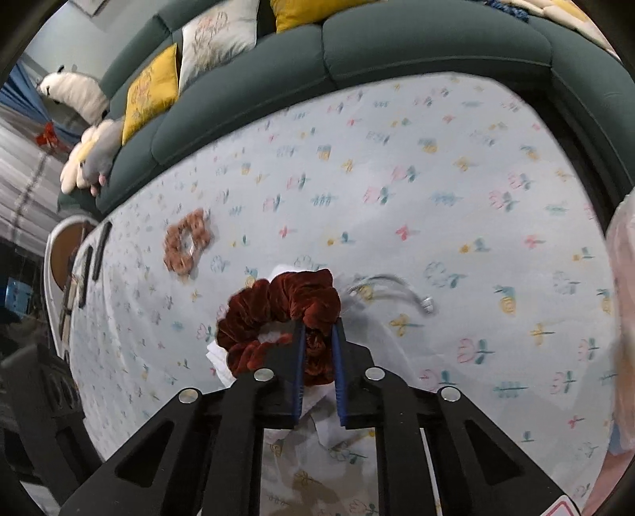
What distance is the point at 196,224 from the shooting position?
24.4 cm

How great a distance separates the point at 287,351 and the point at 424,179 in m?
0.160

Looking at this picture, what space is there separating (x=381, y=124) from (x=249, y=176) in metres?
0.151

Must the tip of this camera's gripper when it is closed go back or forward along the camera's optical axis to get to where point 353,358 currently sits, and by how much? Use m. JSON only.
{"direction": "back", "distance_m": 0.039}

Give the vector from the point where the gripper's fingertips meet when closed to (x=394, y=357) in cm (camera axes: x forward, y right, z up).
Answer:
(1.4, 4.6, -2.0)

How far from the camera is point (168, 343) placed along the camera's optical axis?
8.90 inches

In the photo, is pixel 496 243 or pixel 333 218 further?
pixel 333 218

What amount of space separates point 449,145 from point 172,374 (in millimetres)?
348

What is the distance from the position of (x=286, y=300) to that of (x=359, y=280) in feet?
0.183

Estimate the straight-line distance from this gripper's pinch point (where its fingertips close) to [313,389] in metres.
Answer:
0.040

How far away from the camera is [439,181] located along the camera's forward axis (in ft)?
0.546

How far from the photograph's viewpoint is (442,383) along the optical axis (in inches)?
4.93

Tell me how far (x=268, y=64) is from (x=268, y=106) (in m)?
0.136

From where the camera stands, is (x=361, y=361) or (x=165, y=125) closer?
(x=361, y=361)

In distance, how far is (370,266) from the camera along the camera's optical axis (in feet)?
0.553

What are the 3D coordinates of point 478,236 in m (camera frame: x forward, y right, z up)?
(0.143, 0.109, 0.021)

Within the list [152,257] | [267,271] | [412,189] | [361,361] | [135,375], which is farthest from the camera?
[152,257]

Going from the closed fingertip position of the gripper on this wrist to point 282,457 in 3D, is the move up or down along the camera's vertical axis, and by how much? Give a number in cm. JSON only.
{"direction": "down", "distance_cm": 10.7}

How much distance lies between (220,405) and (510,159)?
0.248 metres

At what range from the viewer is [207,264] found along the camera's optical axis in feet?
0.772

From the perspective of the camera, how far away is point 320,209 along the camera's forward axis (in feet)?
0.658

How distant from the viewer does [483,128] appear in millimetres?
163

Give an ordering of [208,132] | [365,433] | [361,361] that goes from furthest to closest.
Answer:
[208,132], [365,433], [361,361]

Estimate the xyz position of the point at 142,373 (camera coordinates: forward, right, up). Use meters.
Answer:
(0.231, -0.224, -0.135)

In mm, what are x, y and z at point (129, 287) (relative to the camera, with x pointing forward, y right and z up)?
(300, -296, -31)

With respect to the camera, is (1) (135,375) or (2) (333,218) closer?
(2) (333,218)

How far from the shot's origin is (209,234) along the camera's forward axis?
0.248 meters
